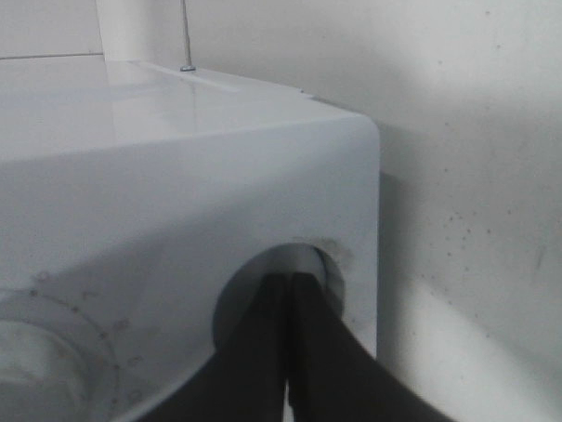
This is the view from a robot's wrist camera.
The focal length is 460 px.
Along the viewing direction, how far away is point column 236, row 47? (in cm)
23.9 centimetres

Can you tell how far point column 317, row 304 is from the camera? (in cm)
10.1 centimetres

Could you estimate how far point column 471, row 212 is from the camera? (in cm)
11.2 centimetres

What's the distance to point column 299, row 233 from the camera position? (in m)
0.109 metres

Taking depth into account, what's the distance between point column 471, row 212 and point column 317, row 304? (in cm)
4.4 centimetres

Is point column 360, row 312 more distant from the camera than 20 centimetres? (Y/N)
N

